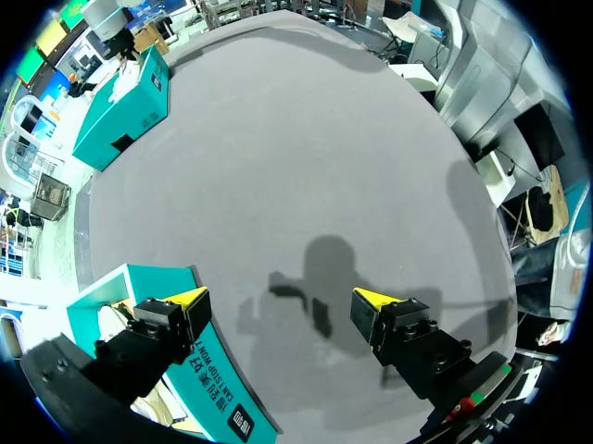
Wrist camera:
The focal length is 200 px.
How far away from the viewer does the point at (251, 223) sit?
a. 0.16 m
b. 0.30 m
=> b
Looking at this photo, what's the depth of the point at (382, 260)?
a. 0.27 m
b. 0.38 m
=> a
How far away does the point at (248, 73) sit from the point where this was shot?
a. 0.22 m
b. 0.39 m
=> b
Compare the point at (403, 315) with the point at (333, 363): which one is closer to the camera?
a. the point at (403, 315)
b. the point at (333, 363)
=> a
Let me know the depth of the point at (343, 219).
a. 0.42 m
b. 0.29 m
=> b
